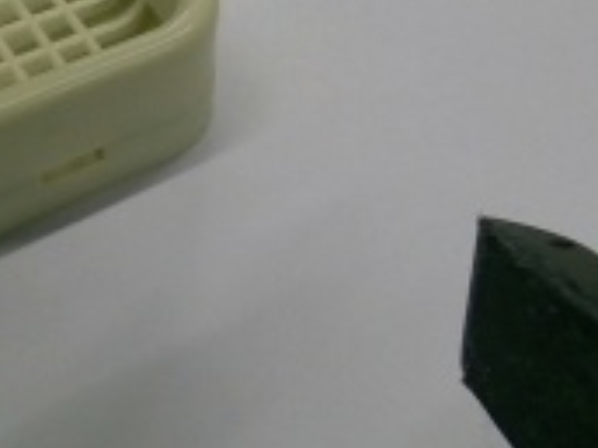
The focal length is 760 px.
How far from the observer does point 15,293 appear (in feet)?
0.463

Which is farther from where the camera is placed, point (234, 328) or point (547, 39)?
point (547, 39)

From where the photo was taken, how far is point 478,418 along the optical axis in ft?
0.487

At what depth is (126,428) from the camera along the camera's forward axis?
0.433ft

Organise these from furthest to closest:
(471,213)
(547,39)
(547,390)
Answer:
(547,39) > (471,213) > (547,390)

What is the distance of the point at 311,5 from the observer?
202mm

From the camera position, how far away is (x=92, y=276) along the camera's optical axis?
0.482 feet

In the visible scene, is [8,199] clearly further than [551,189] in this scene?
No

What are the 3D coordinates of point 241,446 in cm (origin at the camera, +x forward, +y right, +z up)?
(13.5, -1.1, -4.0)

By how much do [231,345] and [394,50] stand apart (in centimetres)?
9.3

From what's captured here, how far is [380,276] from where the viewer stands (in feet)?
0.529

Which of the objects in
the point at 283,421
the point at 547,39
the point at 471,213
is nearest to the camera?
the point at 283,421

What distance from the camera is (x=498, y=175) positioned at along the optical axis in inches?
7.18

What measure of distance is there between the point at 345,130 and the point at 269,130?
0.71 inches

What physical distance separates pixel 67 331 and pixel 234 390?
0.034 metres

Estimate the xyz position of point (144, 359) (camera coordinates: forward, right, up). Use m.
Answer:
(0.140, -0.029, -0.026)

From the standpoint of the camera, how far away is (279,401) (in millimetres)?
141

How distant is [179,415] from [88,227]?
44 millimetres

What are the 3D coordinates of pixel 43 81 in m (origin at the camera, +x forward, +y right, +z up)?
(0.130, -0.046, 0.026)

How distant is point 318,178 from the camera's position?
0.172 m

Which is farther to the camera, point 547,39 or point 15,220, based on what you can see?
point 547,39
